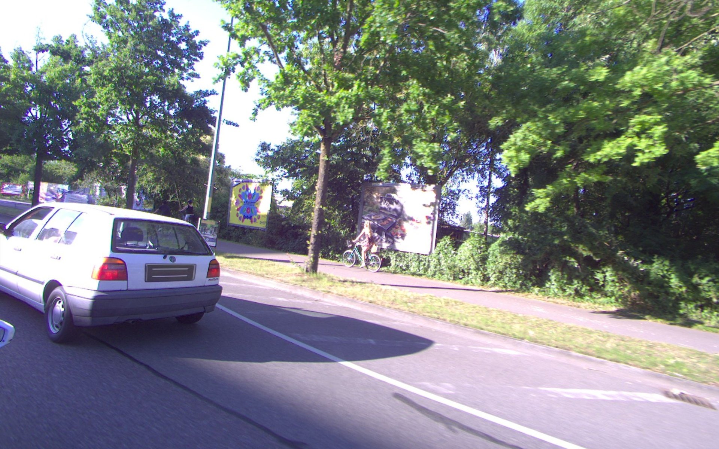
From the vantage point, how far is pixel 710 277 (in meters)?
10.4

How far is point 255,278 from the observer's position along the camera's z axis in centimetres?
934

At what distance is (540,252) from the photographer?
39.7 feet

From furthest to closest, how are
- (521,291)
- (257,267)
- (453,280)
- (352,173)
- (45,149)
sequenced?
(45,149) > (352,173) > (453,280) > (521,291) > (257,267)

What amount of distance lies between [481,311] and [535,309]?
218cm

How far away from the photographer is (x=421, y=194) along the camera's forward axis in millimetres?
15847

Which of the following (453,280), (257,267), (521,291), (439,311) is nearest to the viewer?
(439,311)

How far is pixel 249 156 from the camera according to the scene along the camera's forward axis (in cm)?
1899

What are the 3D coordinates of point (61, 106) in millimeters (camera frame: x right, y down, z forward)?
(-15427, -6365, 19060)

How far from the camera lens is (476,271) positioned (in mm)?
13239

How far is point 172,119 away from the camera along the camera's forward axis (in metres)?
15.8

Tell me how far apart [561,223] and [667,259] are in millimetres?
3065

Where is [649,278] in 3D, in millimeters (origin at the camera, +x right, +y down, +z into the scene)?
(8638, 1266, 11068)

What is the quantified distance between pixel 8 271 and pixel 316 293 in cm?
514

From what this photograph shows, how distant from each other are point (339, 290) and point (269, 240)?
1201cm

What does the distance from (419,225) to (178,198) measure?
18515mm

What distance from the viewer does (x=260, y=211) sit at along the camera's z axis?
21.5 m

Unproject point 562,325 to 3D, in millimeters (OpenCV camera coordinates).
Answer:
(4403, 1921, 8080)

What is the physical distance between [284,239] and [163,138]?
25.0 ft

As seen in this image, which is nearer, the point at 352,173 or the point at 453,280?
the point at 453,280

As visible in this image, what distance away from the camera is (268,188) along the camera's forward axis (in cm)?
2127

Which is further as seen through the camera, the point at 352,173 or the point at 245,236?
the point at 245,236

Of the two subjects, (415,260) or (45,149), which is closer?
(415,260)
